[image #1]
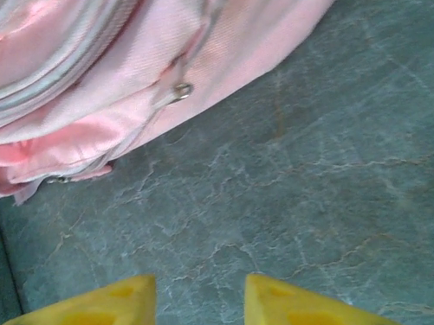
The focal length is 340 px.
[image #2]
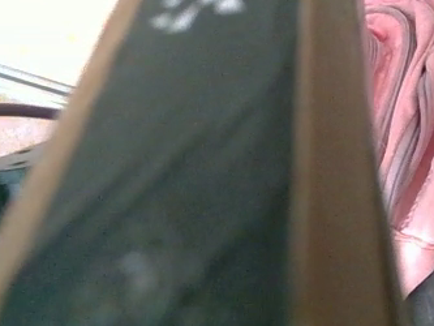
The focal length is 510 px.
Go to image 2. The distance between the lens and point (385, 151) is 0.341 m.
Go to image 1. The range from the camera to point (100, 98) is 0.122 m.
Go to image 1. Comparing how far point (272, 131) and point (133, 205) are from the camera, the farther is point (133, 205).
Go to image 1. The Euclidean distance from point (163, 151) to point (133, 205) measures 0.041 m.
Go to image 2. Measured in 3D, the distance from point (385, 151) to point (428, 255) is 0.078 m.
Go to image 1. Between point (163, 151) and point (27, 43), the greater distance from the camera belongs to point (163, 151).
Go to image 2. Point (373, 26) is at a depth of 0.400 m.
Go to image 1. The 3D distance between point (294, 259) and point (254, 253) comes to 0.019 m.
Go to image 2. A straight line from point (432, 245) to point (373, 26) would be 0.183 m long.
